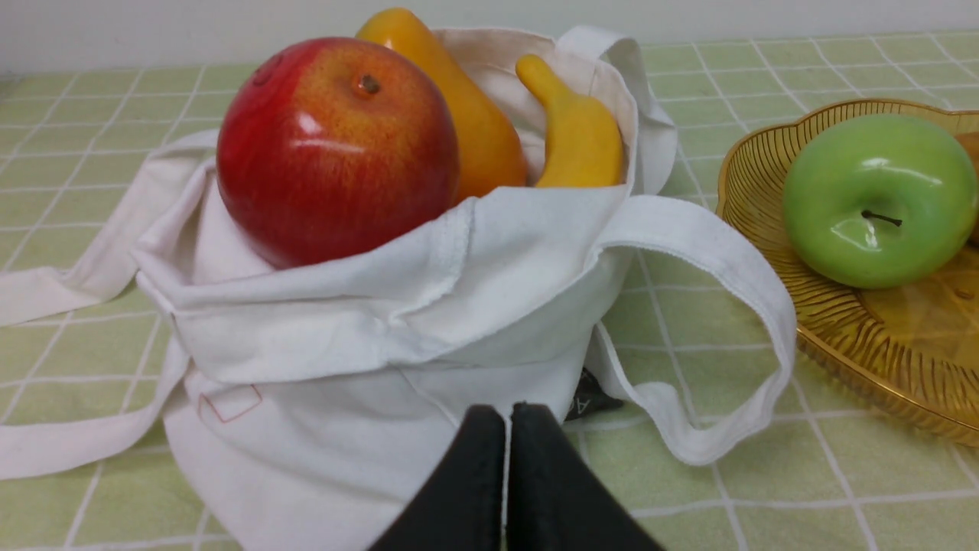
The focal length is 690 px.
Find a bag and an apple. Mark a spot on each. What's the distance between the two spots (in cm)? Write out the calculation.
Bag: at (366, 343), depth ≈ 20.9 cm
Apple: at (336, 149), depth ≈ 19.9 cm
Offset across the image ≈ 5.7 cm
Depth offset = 20.9 − 19.9 = 1.0 cm
Straight-line distance = √(offset across the image² + depth offset²) = √(5.7² + 1.0²) = 5.8 cm
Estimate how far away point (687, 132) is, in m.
0.46
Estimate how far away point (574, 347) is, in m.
0.25
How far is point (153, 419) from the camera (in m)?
0.27
